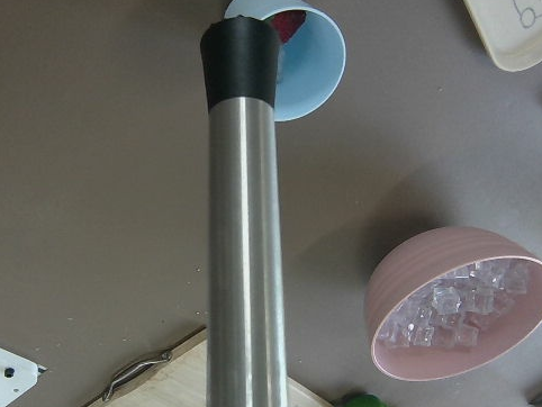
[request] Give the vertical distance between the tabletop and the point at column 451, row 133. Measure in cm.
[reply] 0.0
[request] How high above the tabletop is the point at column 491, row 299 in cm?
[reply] 6.3
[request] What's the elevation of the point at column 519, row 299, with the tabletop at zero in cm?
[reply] 6.9
